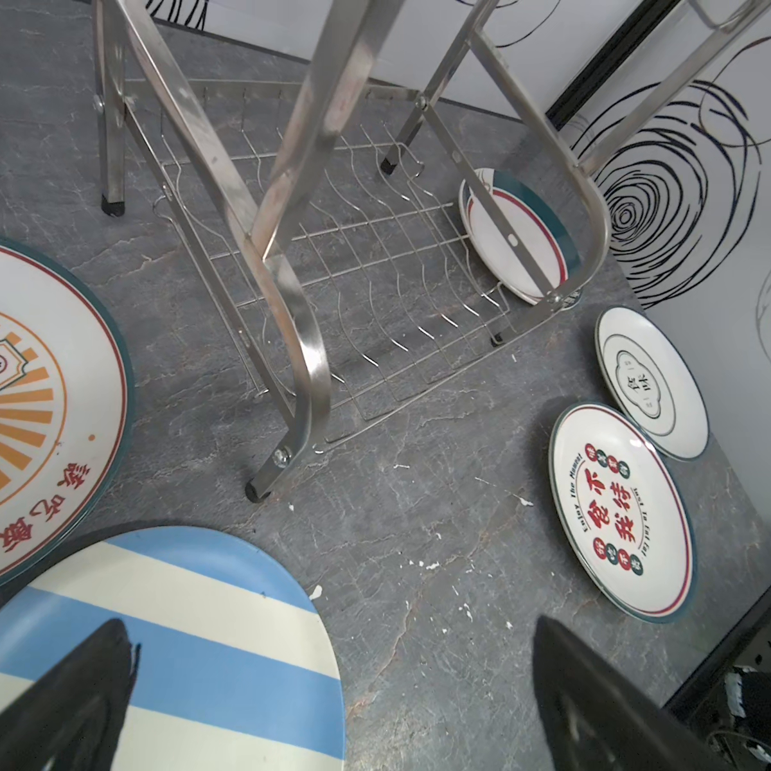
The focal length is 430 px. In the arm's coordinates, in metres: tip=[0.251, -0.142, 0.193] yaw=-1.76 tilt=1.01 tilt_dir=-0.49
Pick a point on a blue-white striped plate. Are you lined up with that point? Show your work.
Blue-white striped plate: pixel (238, 694)
Where the gripper would land if lowered vertically: (191, 635)
Offset right in the image ≈ 0.029 m
Offset up in the image ≈ -0.028 m
Image right, in the arm's axes = (cos(yaw), sin(yaw)) = (cos(-1.76), sin(-1.76)) = (-0.188, -0.982)
Image up, in the arm's axes = (-sin(yaw), cos(yaw)) = (0.982, -0.188)
Move = offset right × image right + offset up × image up = 0.029 × (-0.188, -0.982) + (-0.028) × (0.982, -0.188) = (-0.033, -0.023) m
New position = tip + move = (0.251, -0.142) + (-0.033, -0.023) = (0.218, -0.165) m
Length of the move = √((-0.033)² + (-0.023)²) = 0.040 m
Lined up (within 0.02 m)? 0.040 ≥ 0.02, so no
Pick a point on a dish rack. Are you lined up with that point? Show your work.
Dish rack: pixel (353, 290)
Where the gripper would land if lowered vertically: (191, 635)
Offset right in the image ≈ 0.110 m
Offset up in the image ≈ 0.265 m
Image right, in the arm's axes = (cos(yaw), sin(yaw)) = (cos(-1.76), sin(-1.76)) = (-0.188, -0.982)
Image up, in the arm's axes = (-sin(yaw), cos(yaw)) = (0.982, -0.188)
Move = offset right × image right + offset up × image up = 0.110 × (-0.188, -0.982) + 0.265 × (0.982, -0.188) = (0.240, -0.158) m
New position = tip + move = (0.251, -0.142) + (0.240, -0.158) = (0.491, -0.300) m
Length of the move = √(0.240² + (-0.158)²) = 0.287 m
Lined up (within 0.02 m)? 0.287 ≥ 0.02, so no
